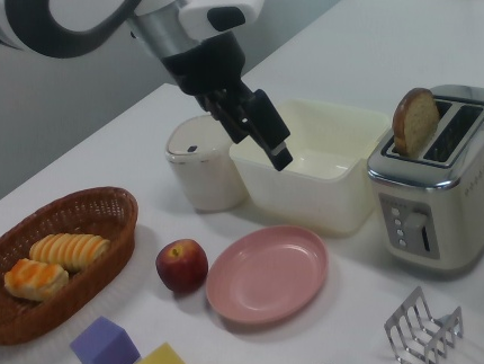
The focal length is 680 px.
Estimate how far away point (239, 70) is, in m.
0.671
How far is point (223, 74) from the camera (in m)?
0.659
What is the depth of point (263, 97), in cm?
65.8
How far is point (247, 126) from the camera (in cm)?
69.1
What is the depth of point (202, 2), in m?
0.606
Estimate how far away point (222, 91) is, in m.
0.675
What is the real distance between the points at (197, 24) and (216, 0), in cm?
2.8
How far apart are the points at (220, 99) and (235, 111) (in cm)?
2.3
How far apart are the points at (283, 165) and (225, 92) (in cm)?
9.9
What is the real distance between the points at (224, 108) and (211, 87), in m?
0.037
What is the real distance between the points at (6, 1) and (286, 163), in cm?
31.2
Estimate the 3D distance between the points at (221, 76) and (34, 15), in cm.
18.8
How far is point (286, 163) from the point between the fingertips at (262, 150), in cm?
5.6
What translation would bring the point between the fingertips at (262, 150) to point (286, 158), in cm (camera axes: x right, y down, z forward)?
3.0, 0.6, -4.7
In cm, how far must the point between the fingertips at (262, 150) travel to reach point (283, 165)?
5.7
